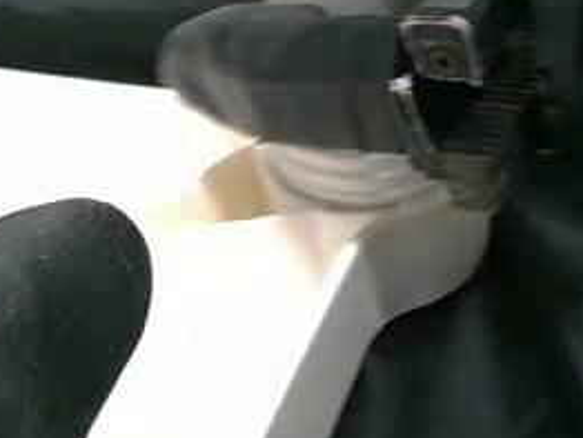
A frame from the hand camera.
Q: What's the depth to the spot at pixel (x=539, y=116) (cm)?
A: 13.8 cm
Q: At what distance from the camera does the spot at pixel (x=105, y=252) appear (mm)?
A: 92 mm
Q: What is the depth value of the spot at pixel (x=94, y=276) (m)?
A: 0.089 m
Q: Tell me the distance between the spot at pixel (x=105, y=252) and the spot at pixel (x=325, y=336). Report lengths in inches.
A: 3.9 in
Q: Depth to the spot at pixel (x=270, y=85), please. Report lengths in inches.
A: 6.0 in
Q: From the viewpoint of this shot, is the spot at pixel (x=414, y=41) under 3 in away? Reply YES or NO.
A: NO
